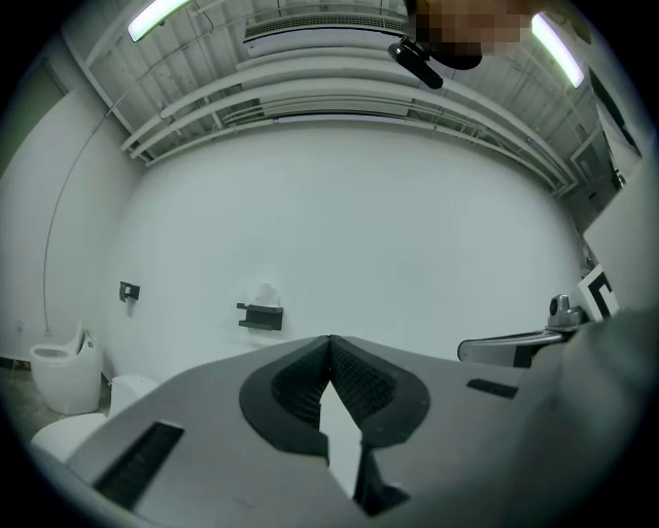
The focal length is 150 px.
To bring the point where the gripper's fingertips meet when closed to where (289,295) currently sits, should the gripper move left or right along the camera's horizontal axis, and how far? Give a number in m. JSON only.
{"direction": "left", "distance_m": 0.176}

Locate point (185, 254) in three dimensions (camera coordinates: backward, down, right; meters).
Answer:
(-0.723, -0.044, -0.843)

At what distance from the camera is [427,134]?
1.013m

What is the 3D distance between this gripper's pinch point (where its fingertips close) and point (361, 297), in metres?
0.550

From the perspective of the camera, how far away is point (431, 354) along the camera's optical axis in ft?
1.784

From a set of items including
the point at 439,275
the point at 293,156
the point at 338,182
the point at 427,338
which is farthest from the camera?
the point at 293,156

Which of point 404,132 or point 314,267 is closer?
point 314,267

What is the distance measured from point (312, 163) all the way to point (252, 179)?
392 mm

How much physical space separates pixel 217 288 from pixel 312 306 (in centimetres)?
48.1

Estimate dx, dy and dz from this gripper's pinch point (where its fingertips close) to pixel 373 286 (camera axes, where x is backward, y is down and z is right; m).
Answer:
(-0.537, 0.052, 0.182)

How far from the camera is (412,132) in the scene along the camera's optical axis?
100.9 cm

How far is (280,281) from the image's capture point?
66.5 centimetres

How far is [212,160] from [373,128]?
4.436ft

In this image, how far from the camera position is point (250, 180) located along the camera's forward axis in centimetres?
85.7

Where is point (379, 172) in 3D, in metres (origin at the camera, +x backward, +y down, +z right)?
(-0.844, -0.541, 0.307)

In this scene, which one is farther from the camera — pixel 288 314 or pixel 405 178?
pixel 405 178

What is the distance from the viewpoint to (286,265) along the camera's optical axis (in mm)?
685

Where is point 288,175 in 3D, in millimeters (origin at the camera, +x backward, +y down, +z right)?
(-851, -518, -242)

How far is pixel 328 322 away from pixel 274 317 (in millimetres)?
230

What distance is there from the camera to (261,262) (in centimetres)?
69.3

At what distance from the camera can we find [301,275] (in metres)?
0.670

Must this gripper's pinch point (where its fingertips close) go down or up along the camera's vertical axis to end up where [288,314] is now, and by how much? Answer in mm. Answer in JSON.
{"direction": "down", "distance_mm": 167}

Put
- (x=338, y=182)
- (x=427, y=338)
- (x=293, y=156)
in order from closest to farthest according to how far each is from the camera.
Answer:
(x=427, y=338), (x=338, y=182), (x=293, y=156)

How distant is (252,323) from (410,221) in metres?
0.868

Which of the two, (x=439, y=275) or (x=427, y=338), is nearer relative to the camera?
(x=427, y=338)

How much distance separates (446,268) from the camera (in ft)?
2.154

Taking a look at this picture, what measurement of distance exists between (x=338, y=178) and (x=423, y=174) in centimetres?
57.3
